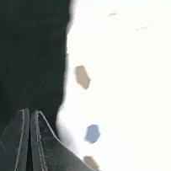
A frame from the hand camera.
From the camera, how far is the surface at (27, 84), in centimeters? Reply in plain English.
The depth of the surface at (27, 84) is 26.7 cm.
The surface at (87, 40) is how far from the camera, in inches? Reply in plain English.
The range from the camera to the surface at (87, 40) is 10.5 in.
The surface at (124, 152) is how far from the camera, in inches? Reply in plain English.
The surface at (124, 152) has a depth from the camera of 10.5 in.
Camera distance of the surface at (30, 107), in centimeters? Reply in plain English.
The surface at (30, 107) lies at roughly 26.7 cm from the camera.
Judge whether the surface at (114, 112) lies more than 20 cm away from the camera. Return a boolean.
True
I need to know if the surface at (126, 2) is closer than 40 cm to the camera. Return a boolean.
True
